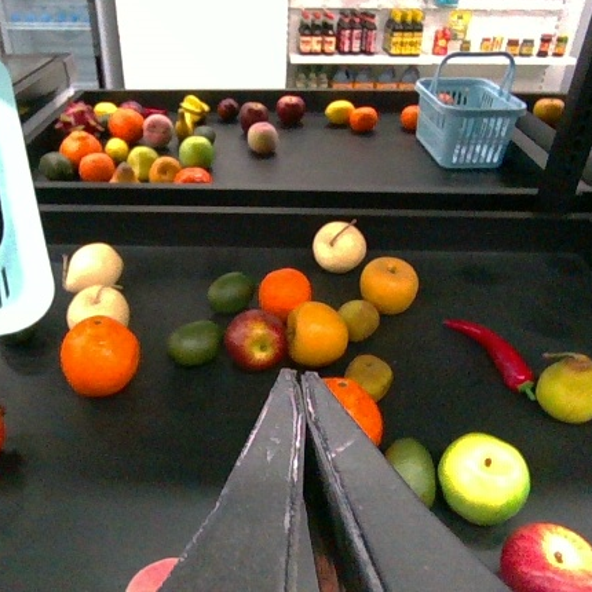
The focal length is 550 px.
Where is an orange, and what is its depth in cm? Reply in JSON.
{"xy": [101, 350], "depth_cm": 64.4}
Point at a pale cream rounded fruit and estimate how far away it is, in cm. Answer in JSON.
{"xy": [339, 244], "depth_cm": 89.7}
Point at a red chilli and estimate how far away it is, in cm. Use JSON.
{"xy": [516, 375], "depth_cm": 68.1}
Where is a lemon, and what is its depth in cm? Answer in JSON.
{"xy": [339, 110], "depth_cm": 158.5}
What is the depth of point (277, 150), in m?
1.429
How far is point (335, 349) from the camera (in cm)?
70.0
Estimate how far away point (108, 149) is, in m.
1.385
